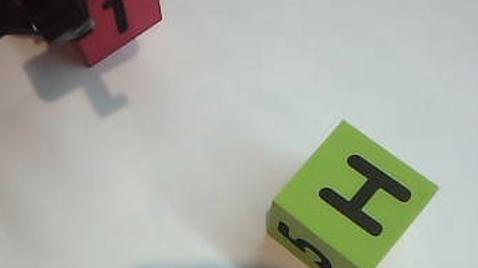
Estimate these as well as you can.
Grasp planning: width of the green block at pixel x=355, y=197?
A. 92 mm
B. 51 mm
B.
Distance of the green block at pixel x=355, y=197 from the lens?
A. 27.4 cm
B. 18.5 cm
A.
